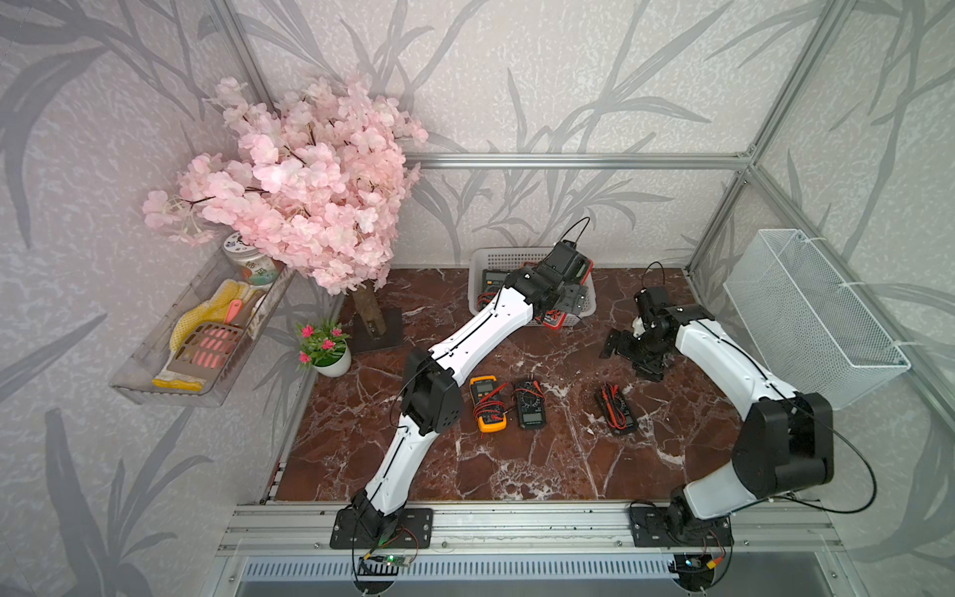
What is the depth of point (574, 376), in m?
0.981
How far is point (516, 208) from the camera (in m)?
1.104
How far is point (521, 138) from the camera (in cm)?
94.4
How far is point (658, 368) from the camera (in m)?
0.781
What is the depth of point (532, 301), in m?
0.601
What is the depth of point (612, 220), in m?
1.145
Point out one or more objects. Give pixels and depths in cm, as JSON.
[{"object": "small yellow multimeter", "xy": [490, 411], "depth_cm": 87.2}, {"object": "patterned round tin", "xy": [264, 271], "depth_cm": 73.6}, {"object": "black tree base plate", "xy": [360, 337], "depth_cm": 104.8}, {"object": "small potted pink flowers", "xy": [324, 348], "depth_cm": 87.8}, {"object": "pink cherry blossom tree", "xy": [320, 173], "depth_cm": 53.6}]
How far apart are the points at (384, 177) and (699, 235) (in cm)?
98.3
